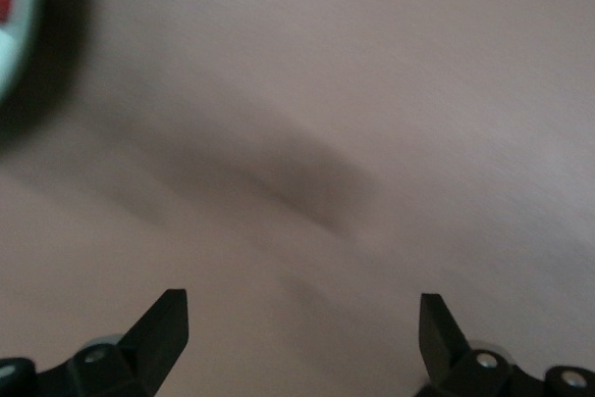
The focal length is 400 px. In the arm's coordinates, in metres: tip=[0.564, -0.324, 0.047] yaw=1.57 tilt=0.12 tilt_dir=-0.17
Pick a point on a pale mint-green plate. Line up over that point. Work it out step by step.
Pale mint-green plate: at (21, 28)
Where the gripper would land: (312, 259)
Gap right in the picture ≈ -0.121 m
Gap up in the picture ≈ 0.121 m
Picture right, in the arm's axes = (cos(yaw), sin(yaw)) = (cos(1.57), sin(1.57)) = (0.001, 1.000)
Picture up, in the arm's axes = (-sin(yaw), cos(yaw)) = (-1.000, 0.001)
Move = gap right × picture right + gap up × picture up = -0.121 × (0.001, 1.000) + 0.121 × (-1.000, 0.001) = (-0.121, -0.121) m
Target = tip + move = (0.564, -0.324) + (-0.121, -0.121) = (0.443, -0.445) m
Length of the move = √((-0.121)² + (-0.121)²) = 0.171 m
Lined up to begin with (within 0.02 m)? 0.171 ≥ 0.02, so no
